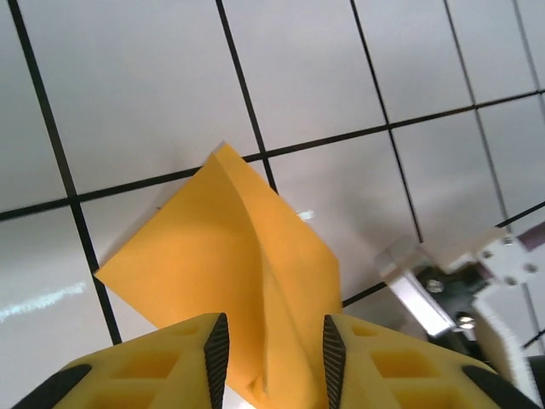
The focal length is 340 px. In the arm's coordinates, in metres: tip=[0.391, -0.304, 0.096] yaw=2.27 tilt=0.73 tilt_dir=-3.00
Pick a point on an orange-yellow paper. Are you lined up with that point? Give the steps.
Orange-yellow paper: pixel (226, 247)
Going straight down, the gripper lands at: (201, 294)
Gap right in the picture ≈ 0.012 m
Gap up in the picture ≈ 0.024 m
Picture right, in the arm's axes = (cos(yaw), sin(yaw)) = (cos(2.27), sin(2.27)) = (-0.644, 0.765)
Picture up, in the arm's axes = (-sin(yaw), cos(yaw)) = (-0.765, -0.644)
Move = gap right × picture right + gap up × picture up = 0.012 × (-0.644, 0.765) + 0.024 × (-0.765, -0.644) = (-0.026, -0.006) m
Target = tip + move = (0.391, -0.304) + (-0.026, -0.006) = (0.365, -0.310) m
Length of the move = √((-0.026)² + (-0.006)²) = 0.027 m
Lined up (within 0.02 m)? 0.027 ≥ 0.02, so no
